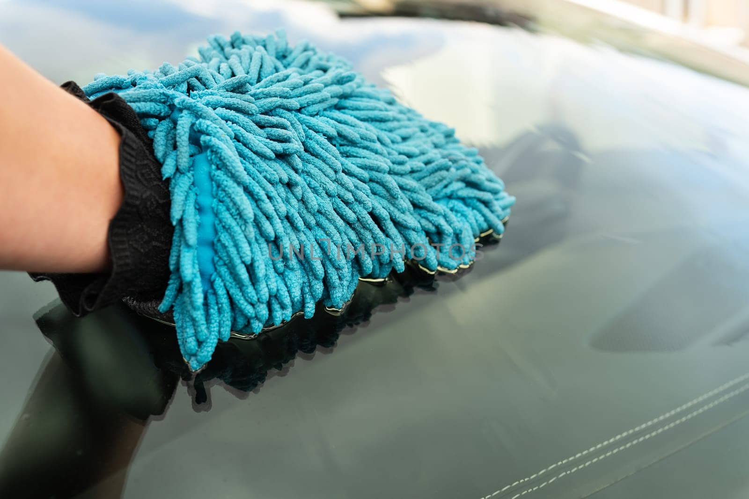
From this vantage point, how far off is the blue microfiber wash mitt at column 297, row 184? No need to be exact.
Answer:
15 inches
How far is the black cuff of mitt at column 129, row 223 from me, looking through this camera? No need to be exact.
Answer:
13 inches
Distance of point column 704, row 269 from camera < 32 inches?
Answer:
yes
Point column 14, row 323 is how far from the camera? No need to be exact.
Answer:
15 inches
